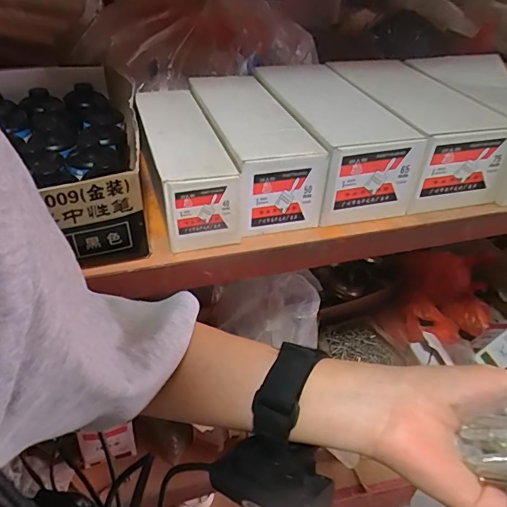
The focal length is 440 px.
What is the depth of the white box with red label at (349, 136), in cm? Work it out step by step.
Endpoints: (254, 70), (405, 212)
Physical size ≈ 22.5 cm
Size in pixels = √((405 − 254)² + (212 − 70)²) = 207 px
Depth = focal length × physical size ÷ size in pixels = 440 × 22.5 ÷ 207 = 47.8 cm
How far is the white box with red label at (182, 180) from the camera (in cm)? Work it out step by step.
Endpoints: (169, 90), (213, 247)
Physical size ≈ 15.9 cm
Size in pixels = √((213 − 169)² + (247 − 90)²) = 163 px
Depth = focal length × physical size ÷ size in pixels = 440 × 15.9 ÷ 163 = 42.9 cm
